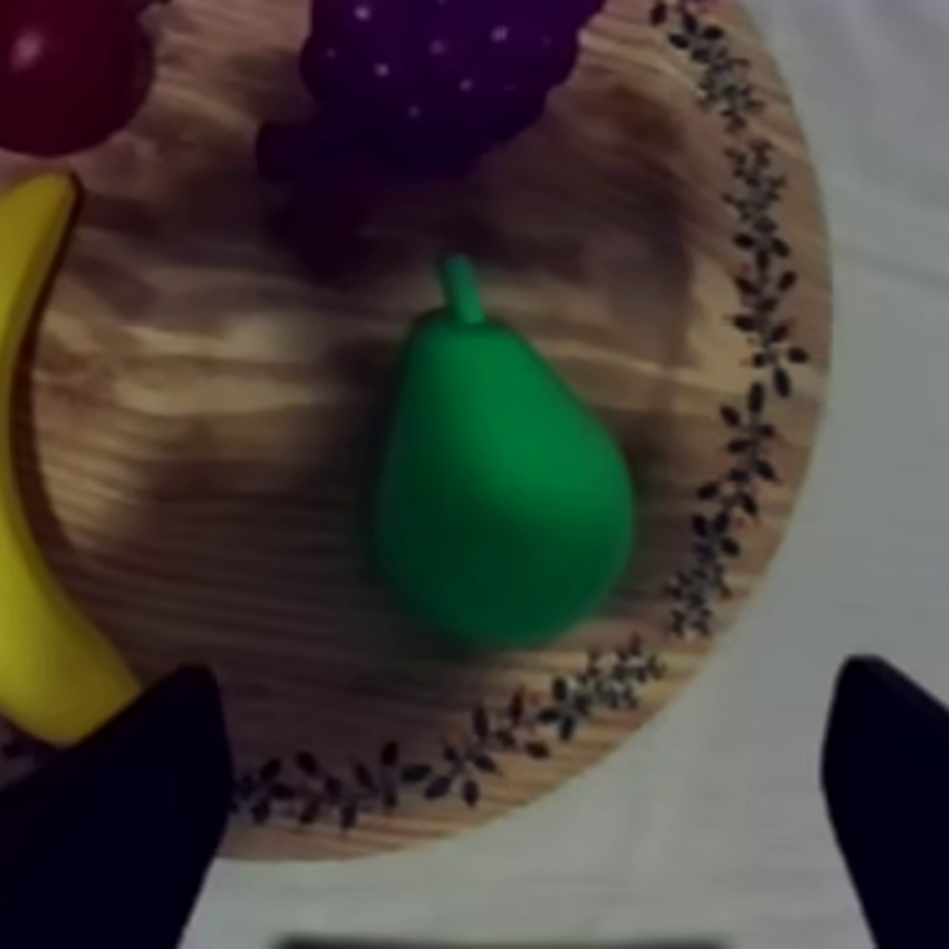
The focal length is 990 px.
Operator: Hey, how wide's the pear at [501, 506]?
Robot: 59 millimeters
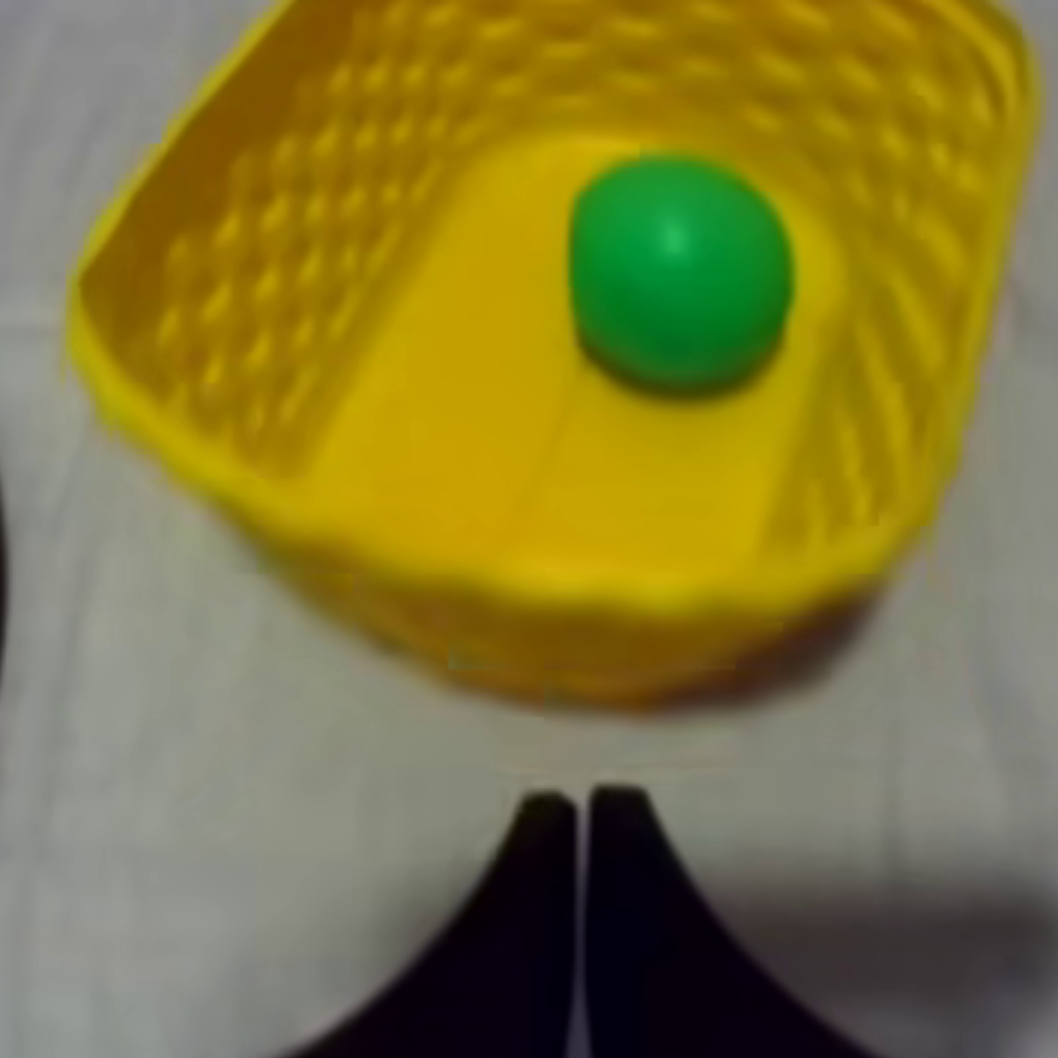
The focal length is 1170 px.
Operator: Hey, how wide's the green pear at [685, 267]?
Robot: 59 millimeters
